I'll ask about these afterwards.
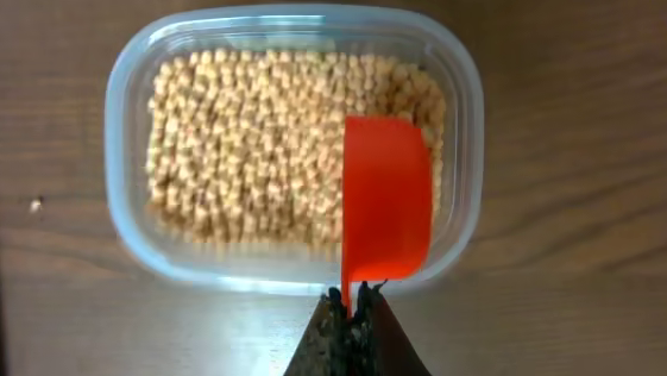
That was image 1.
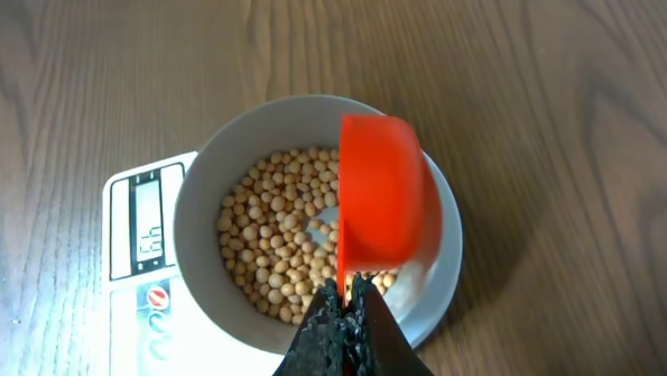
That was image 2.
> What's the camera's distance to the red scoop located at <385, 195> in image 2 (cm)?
I'd estimate 12.2 cm.
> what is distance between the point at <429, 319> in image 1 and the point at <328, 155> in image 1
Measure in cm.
I'd say 12.3 cm.
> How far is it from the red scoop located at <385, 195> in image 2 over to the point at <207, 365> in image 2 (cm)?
Close to 14.9 cm.
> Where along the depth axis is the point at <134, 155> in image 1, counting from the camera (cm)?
17.4 cm or so.
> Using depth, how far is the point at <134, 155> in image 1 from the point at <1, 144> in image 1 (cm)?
~14.6 cm
